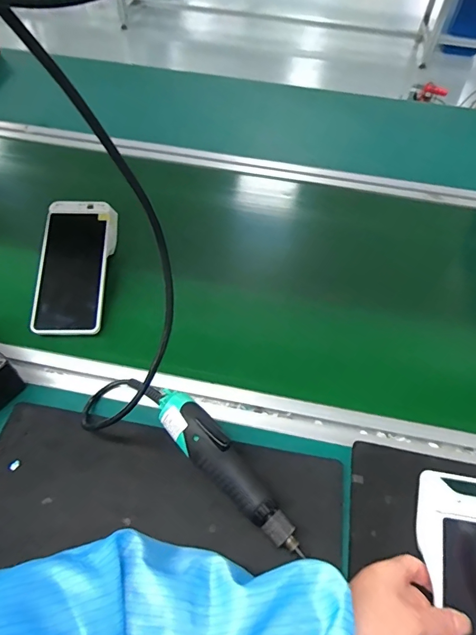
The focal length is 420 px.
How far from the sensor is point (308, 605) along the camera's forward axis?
0.28 metres

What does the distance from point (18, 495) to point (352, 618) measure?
1.013ft

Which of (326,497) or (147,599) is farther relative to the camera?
(326,497)

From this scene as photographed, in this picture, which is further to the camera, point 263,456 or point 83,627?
point 263,456

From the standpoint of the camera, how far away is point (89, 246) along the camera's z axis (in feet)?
1.78

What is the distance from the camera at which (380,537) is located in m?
0.38

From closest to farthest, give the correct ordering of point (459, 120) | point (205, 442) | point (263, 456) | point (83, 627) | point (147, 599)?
point (83, 627)
point (147, 599)
point (205, 442)
point (263, 456)
point (459, 120)

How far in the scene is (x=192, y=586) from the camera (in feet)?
0.92

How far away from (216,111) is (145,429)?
92.2 centimetres

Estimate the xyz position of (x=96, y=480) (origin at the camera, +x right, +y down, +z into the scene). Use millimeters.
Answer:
(-138, 159, 407)

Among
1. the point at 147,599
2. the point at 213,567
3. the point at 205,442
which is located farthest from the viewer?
the point at 205,442

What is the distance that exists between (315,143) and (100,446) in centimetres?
109.5

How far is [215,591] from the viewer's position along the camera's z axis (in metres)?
0.28

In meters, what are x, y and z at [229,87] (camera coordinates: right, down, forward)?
(-0.021, -0.585, 1.059)

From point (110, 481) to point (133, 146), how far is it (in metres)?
0.53

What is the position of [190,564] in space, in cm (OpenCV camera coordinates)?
(-3.3, 17.4, 29.4)

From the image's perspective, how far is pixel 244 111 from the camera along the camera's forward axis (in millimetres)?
1114

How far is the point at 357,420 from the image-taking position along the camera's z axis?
1.555 ft

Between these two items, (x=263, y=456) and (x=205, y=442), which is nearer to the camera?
(x=205, y=442)

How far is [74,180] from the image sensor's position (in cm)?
116.0

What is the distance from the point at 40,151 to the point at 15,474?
0.83 m

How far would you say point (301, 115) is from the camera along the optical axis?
116.8 centimetres

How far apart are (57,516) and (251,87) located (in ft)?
3.49
